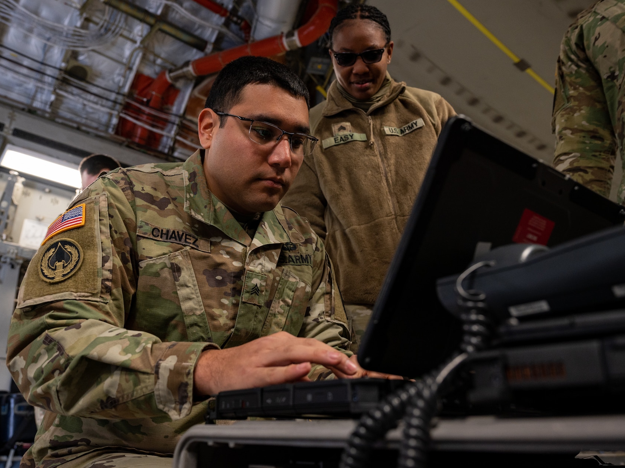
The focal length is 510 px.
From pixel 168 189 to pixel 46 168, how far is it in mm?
4359

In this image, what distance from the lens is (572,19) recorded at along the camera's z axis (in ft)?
10.5

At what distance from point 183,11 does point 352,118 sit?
8.52 feet

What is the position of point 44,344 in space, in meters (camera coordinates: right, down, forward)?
(-0.44, 0.18, 0.85)

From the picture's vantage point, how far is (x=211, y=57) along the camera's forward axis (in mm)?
4496

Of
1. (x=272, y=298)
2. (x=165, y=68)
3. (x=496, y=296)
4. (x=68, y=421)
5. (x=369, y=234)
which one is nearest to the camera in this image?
(x=496, y=296)

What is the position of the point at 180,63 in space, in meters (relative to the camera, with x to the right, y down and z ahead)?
(-1.24, -1.62, 4.88)

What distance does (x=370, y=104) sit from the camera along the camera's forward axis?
1.98 metres

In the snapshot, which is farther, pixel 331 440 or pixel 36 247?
pixel 36 247

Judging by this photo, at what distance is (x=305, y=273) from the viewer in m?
1.36

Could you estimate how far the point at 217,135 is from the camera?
1.35 metres

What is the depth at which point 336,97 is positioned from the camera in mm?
2025

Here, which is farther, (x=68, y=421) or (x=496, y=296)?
(x=68, y=421)

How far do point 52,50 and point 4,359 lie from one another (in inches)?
112

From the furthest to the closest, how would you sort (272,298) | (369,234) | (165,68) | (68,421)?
(165,68), (369,234), (272,298), (68,421)

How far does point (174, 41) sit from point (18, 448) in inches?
141

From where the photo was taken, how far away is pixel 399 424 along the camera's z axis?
1.45 feet

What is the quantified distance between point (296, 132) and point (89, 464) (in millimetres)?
860

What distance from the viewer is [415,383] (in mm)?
436

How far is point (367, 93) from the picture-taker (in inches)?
77.5

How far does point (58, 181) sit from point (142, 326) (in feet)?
15.2

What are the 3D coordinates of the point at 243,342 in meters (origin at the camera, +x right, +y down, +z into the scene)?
(-0.16, 0.25, 1.17)

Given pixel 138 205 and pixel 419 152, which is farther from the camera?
pixel 419 152
